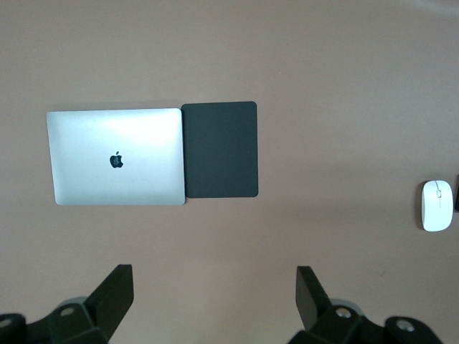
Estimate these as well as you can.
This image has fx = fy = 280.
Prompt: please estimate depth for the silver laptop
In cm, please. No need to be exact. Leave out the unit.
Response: 62

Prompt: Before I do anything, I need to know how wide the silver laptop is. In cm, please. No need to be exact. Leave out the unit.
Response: 21

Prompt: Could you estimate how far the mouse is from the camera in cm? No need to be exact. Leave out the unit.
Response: 58

